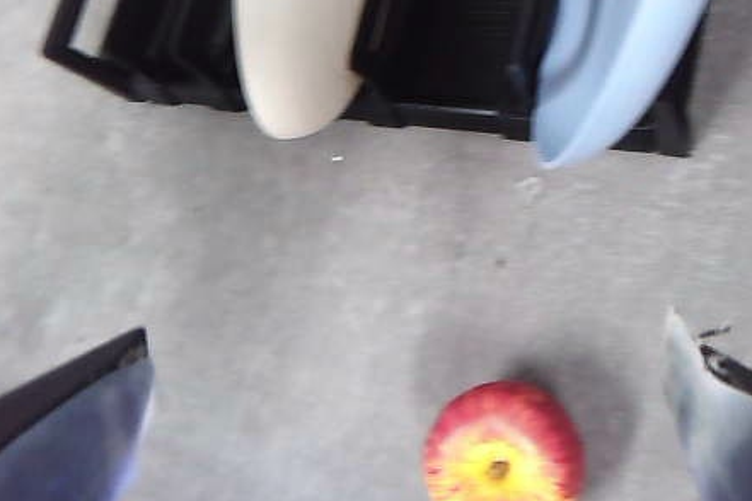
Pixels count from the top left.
tcp to the apple at column 503, row 464 along the approach axis, how far
Answer in inches. A rough figure will do. Digits only.
6
left/right + up/down from the gripper's centerline to the apple at column 503, row 464
Answer in inches. A rough figure will do.
2 to the right / 6 down
